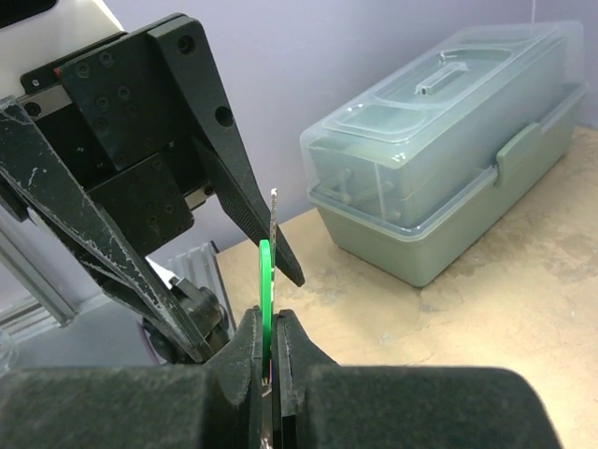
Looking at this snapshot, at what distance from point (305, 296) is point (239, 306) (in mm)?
110

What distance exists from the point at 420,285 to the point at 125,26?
56.0 centimetres

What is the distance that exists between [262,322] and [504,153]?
500 mm

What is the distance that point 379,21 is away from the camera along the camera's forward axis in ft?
2.294

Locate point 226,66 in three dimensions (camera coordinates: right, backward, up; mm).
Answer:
(-118, -652, 255)

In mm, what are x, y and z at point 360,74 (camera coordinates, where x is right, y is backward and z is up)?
(108, -734, 268)

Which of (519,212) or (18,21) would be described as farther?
(519,212)

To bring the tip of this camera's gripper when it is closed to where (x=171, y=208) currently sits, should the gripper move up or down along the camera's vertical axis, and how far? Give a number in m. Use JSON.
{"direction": "up", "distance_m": 0.046}

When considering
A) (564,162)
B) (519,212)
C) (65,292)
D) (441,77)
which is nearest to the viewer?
(441,77)

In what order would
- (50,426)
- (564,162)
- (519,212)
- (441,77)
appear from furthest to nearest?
(564,162) > (519,212) > (441,77) > (50,426)

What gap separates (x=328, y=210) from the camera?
0.602m

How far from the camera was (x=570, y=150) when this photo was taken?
71.4 centimetres

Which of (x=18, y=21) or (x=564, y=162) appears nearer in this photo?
(x=18, y=21)

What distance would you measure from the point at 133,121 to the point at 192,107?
1.25 inches

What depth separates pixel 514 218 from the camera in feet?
2.058

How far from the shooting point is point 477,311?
1.707ft

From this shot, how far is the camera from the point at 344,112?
57.6 cm

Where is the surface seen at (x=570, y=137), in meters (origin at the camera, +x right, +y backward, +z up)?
(0.443, -0.684, 0.143)

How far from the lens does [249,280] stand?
2.280 feet

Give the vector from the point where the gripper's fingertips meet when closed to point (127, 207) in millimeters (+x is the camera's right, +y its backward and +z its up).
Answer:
(-75, -50, 46)

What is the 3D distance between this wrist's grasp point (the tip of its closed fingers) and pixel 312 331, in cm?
43.9

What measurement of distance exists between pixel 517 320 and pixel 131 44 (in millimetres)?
503

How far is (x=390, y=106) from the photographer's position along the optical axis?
55.4 centimetres

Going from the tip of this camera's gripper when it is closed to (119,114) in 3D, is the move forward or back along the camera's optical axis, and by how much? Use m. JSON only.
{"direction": "forward", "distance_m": 0.030}

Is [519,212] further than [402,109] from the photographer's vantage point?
Yes

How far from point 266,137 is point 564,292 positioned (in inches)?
19.86

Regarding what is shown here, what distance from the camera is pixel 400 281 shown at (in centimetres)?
59.6
